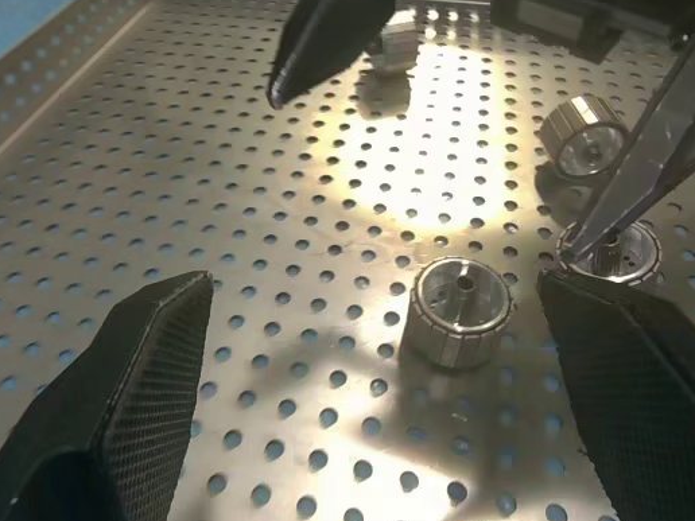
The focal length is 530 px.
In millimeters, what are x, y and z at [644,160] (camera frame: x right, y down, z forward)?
(66, -22, 119)

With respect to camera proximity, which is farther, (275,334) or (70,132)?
(70,132)

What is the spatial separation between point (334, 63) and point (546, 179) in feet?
0.521

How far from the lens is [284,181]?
0.257 m

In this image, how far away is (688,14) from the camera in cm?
12.1

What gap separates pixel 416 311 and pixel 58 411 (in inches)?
5.38

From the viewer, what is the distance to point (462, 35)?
13.88 inches

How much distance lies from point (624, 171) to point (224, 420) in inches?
5.54

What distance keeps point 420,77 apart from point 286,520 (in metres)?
0.257

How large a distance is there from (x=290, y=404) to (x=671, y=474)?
0.132m

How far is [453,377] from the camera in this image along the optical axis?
0.189 meters

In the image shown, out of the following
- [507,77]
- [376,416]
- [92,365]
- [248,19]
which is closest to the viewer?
[92,365]

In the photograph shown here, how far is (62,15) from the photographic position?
0.305m

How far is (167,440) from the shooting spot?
76 mm

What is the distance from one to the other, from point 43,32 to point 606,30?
30.1cm

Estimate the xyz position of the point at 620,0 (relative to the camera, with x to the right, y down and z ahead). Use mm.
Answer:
(65, -62, 125)

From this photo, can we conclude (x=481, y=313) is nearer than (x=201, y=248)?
Yes

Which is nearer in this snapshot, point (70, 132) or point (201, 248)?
point (201, 248)

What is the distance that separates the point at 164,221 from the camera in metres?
0.239

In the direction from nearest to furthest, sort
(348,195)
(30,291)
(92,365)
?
(92,365)
(30,291)
(348,195)

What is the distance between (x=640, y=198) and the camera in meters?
0.116

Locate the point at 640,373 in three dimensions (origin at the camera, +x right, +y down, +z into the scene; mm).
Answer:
(41, 16, 75)

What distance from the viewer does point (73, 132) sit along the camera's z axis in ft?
0.932
